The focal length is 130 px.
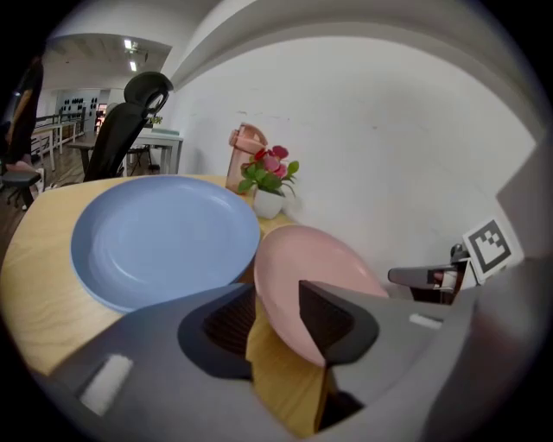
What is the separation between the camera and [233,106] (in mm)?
427

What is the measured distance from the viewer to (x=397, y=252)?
0.719ft

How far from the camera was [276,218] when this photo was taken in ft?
1.067

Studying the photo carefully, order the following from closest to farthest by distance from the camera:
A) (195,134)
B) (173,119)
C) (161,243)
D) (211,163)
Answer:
(161,243) < (211,163) < (195,134) < (173,119)

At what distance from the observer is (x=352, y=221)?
26.9 centimetres

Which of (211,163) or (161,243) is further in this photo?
(211,163)

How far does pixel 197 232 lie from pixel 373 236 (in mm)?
340

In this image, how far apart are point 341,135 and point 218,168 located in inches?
20.05

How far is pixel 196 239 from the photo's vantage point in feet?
0.543

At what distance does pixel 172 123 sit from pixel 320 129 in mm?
1872

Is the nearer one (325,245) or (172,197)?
(172,197)

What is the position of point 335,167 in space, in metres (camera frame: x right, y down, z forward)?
(0.130, -0.118, 0.267)

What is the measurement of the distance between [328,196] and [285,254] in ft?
0.561

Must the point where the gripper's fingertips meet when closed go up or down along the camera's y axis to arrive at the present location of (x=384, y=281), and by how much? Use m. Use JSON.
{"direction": "down", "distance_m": 0.094}

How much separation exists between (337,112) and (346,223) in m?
0.261

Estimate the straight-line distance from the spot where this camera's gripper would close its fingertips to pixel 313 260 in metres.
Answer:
0.139

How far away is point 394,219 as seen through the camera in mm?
217

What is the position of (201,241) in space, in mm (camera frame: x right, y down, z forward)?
(-108, 32, 167)

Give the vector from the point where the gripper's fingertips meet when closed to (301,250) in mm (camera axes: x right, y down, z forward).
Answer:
(36, 6, 128)

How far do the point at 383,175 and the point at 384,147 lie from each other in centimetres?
6.0

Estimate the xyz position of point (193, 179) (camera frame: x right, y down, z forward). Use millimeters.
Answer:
(-177, -84, 239)

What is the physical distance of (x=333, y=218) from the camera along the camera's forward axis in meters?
0.290

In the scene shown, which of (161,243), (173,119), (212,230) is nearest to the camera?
(161,243)

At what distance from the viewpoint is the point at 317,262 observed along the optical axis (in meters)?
0.233

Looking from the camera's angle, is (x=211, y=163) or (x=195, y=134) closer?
(x=211, y=163)

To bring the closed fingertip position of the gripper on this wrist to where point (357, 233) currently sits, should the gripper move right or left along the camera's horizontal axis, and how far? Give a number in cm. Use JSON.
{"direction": "right", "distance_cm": 17.2}

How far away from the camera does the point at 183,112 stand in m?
0.823
